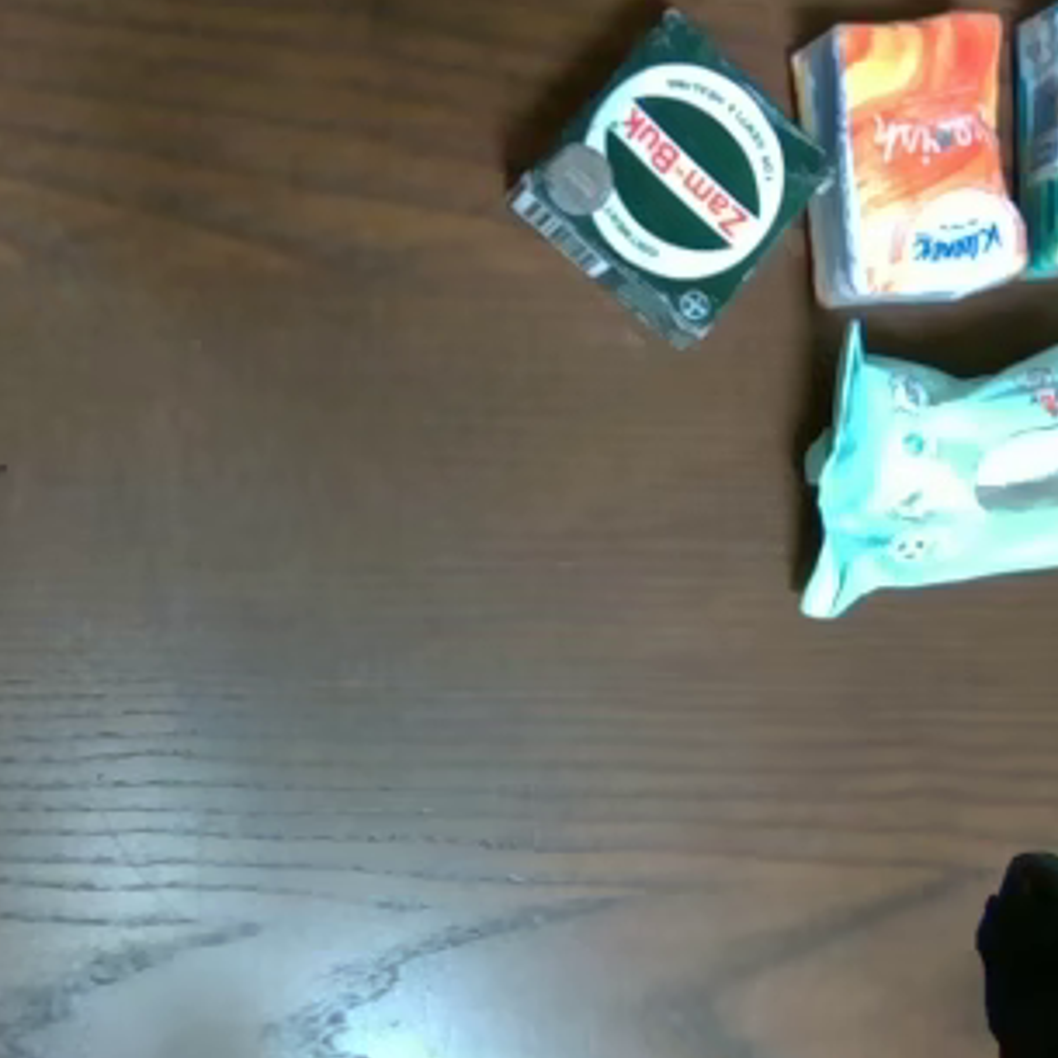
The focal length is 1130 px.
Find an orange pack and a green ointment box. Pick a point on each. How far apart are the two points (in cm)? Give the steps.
Orange pack: pixel (896, 84), depth ≈ 29.7 cm
Green ointment box: pixel (681, 175), depth ≈ 29.5 cm
Gap in the image plane ≈ 6.3 cm
Depth gap = 29.7 - 29.5 = 0.2 cm
Distance = sqrt(gap in the image plane^2 + depth gap^2) = sqrt(6.3^2 + 0.2^2) = 6.3 cm
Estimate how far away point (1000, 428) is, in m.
0.30
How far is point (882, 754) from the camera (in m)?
0.34
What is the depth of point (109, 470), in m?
0.30
